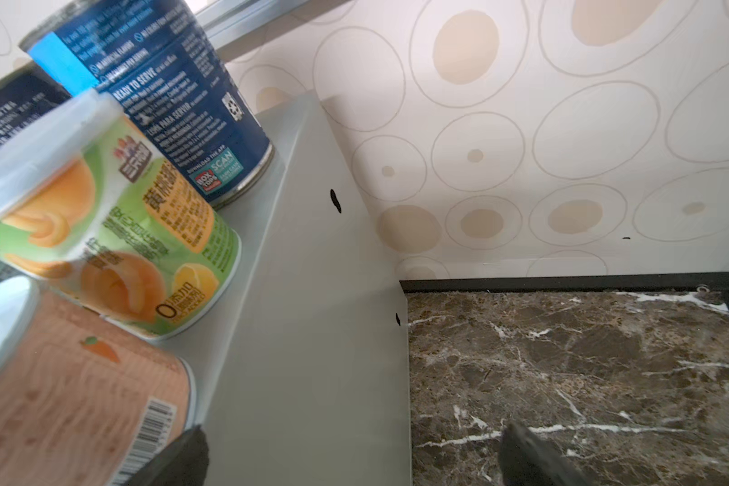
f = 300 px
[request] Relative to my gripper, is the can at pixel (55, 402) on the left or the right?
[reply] Confirmed: left.
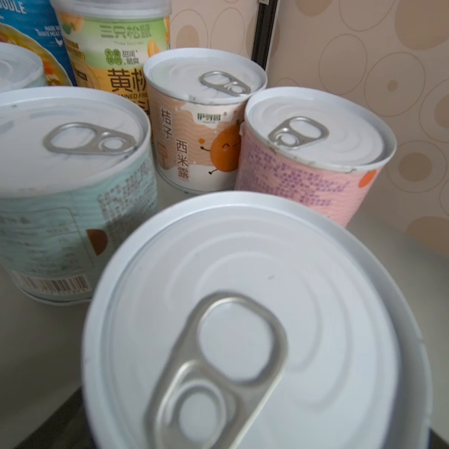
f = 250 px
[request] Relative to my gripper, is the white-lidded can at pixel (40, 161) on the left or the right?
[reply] Confirmed: left.
